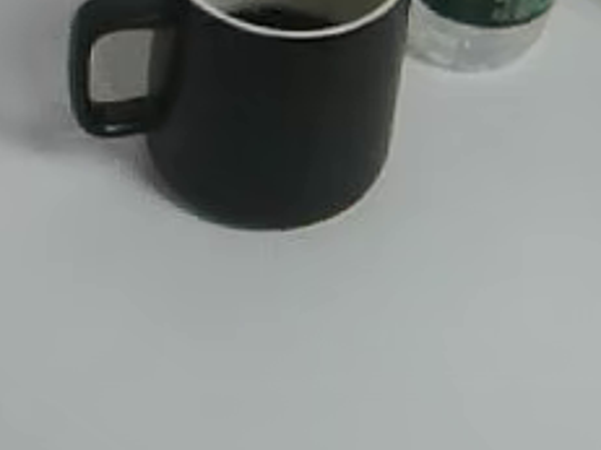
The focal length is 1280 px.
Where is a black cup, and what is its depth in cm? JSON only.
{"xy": [292, 55], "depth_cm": 39.5}
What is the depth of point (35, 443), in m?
0.400
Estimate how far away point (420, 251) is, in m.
0.451
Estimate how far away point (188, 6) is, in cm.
40.0
